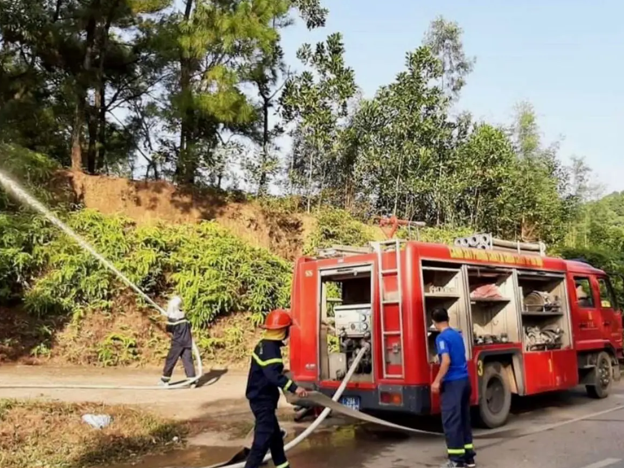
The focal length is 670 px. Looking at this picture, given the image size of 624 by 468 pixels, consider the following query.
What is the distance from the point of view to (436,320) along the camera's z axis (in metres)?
6.81

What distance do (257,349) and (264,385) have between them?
33cm

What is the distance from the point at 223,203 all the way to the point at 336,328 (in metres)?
12.2

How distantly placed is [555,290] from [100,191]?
44.2 feet

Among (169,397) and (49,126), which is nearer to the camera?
(169,397)

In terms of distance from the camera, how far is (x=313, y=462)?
7.28 meters

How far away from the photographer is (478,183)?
24.3m

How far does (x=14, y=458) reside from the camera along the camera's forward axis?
7.07 m

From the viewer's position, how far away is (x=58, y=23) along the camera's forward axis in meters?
20.8

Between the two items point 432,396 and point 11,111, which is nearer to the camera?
point 432,396

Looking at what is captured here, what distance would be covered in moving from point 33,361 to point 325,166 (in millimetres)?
12447

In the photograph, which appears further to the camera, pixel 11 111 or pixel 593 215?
pixel 593 215

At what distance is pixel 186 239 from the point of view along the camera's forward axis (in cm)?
1753

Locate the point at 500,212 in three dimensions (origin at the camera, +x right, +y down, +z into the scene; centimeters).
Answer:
(717, -82, 2530)

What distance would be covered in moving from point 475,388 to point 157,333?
8869 millimetres

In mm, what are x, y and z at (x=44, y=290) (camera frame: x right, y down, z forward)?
(-5864, 1230, 14976)

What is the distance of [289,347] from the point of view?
954cm

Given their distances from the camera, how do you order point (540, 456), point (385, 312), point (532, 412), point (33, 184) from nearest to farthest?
point (540, 456) → point (385, 312) → point (532, 412) → point (33, 184)

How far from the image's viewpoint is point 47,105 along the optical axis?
72.8 feet

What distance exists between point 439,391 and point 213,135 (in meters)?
17.3

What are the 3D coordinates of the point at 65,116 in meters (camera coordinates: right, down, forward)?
(-8.27, -3.94, 22.82)

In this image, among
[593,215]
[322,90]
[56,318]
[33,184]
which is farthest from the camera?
[593,215]

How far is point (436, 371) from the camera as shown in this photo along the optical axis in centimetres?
803
